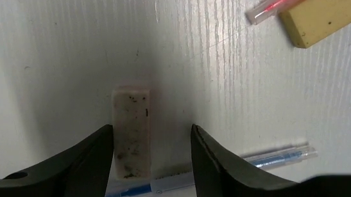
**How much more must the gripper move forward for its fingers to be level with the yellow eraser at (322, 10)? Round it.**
Something like 3 centimeters.

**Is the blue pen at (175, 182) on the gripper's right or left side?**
Right, judging by the image.

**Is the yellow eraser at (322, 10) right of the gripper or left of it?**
It's right for the yellow eraser at (322, 10).

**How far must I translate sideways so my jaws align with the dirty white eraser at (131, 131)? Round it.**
Should be 1 centimeter to the left.

